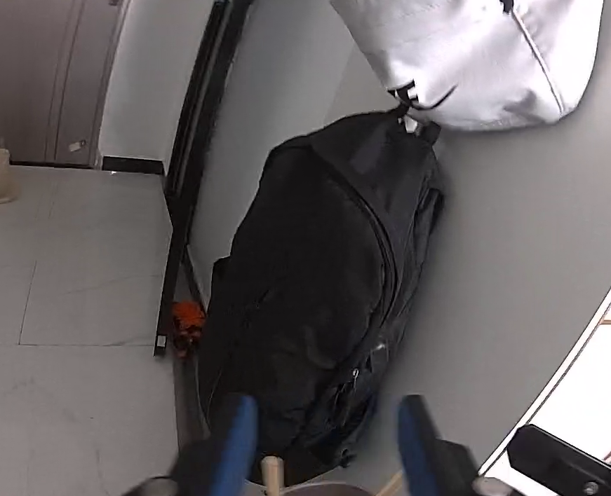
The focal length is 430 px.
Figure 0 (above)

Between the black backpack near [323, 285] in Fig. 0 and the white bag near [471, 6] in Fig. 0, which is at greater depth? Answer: black backpack
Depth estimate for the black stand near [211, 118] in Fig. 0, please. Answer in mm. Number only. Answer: 799
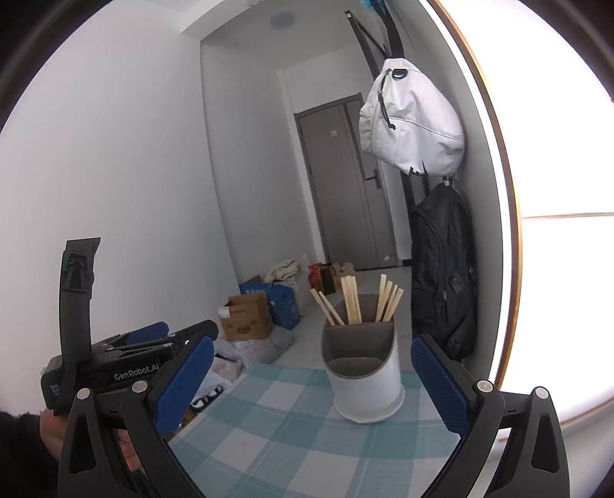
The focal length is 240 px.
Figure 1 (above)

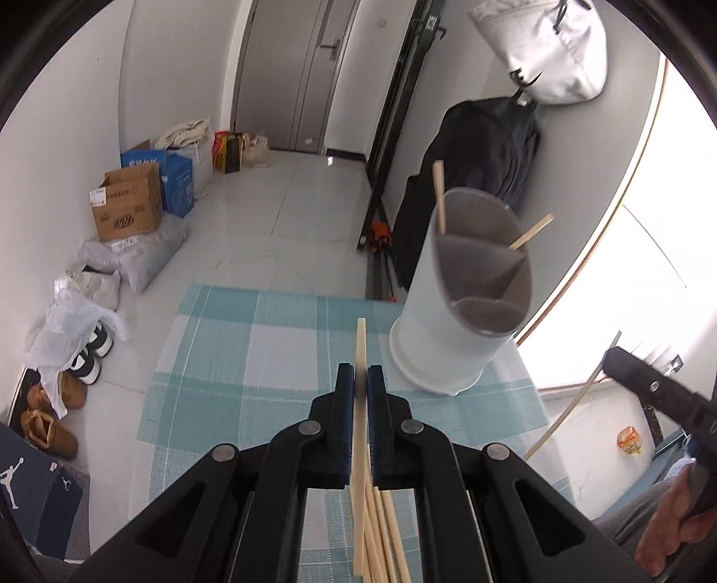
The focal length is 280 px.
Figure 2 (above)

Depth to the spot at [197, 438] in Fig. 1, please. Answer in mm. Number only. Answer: 280
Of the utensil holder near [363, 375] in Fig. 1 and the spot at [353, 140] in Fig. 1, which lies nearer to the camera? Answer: utensil holder near [363, 375] in Fig. 1
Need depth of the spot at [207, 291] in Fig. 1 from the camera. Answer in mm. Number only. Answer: 1266
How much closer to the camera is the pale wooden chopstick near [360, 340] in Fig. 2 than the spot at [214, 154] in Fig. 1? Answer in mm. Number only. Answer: 1285
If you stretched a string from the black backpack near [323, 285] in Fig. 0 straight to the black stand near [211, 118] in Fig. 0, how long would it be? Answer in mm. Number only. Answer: 547
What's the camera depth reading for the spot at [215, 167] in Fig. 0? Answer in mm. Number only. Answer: 1251
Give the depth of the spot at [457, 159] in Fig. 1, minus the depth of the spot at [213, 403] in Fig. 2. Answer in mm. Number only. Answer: 166
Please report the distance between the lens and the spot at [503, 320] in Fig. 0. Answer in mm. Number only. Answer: 355
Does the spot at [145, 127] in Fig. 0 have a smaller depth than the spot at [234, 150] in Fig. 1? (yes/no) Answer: No.
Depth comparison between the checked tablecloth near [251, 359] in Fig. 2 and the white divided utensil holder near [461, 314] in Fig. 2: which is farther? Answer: checked tablecloth
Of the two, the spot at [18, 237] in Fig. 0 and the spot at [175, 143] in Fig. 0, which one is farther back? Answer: spot at [175, 143] in Fig. 0
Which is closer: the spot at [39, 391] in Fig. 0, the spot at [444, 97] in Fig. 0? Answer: spot at [444, 97] in Fig. 0
